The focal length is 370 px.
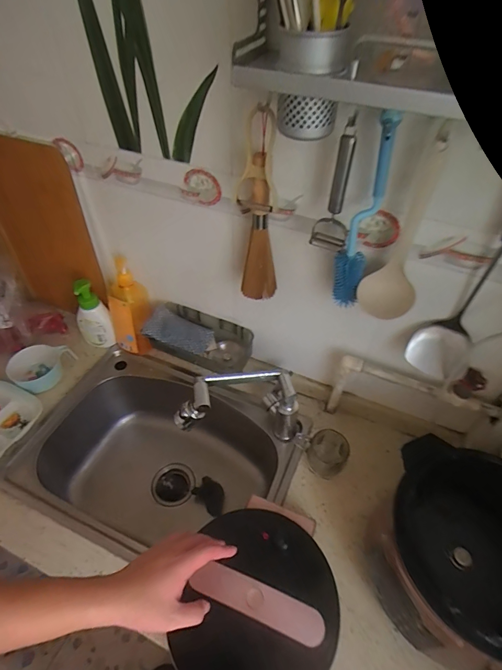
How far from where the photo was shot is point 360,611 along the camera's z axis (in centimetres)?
60.4

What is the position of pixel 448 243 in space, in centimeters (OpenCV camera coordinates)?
(28.3, -13.1, 52.3)

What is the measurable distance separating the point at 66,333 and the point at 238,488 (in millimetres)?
615

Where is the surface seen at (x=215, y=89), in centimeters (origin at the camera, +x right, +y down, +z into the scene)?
(-4.9, -34.2, 51.0)

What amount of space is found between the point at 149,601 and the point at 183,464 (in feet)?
1.855

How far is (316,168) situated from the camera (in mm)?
531

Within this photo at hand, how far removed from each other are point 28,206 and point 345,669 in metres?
1.124

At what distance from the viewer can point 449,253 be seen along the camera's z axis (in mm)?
533

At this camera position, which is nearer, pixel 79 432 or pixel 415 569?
pixel 415 569

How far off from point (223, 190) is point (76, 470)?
734 millimetres

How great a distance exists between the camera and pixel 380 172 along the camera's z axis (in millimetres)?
465

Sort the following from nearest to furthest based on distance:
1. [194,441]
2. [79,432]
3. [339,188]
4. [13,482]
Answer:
[339,188], [13,482], [79,432], [194,441]

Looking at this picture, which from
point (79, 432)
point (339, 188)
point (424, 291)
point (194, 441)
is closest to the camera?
point (339, 188)

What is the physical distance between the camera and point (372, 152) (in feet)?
1.573

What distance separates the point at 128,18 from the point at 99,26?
5.9 centimetres

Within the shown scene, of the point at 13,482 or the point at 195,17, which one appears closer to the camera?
the point at 195,17

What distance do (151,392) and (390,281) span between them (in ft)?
2.214

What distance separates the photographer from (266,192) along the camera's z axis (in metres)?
0.537

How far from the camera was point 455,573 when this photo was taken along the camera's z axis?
1.989 feet

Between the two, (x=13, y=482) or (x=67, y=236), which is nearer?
(x=13, y=482)

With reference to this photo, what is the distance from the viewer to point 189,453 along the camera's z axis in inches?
39.18

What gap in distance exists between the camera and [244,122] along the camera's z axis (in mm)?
493

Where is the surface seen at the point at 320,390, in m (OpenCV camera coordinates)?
(0.163, 0.129, 0.853)
